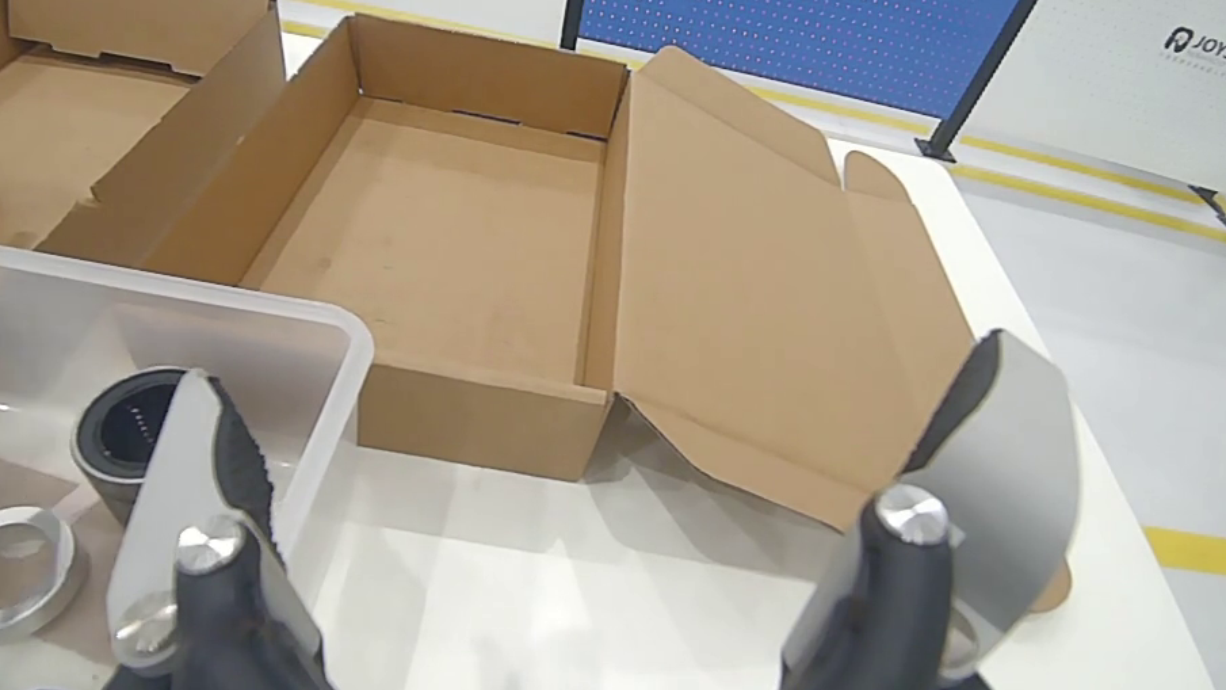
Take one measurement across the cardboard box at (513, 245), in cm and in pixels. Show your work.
True span ≈ 52.8 cm
Opposite edges: (107, 176), (966, 323)
Span in pixels = sqrt((966 - 107)^2 + (323 - 176)^2) = 871 px
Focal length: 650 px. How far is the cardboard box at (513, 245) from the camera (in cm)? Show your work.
Depth = focal length * true span / span in pixels = 650 * 52.8 / 871 = 39.4 cm
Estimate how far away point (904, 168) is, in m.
0.572
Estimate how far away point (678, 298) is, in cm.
32.8
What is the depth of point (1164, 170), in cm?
239.3
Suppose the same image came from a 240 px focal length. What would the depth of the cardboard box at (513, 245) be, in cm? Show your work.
Depth = focal length * true span / span in pixels = 240 * 52.8 / 871 = 14.5 cm
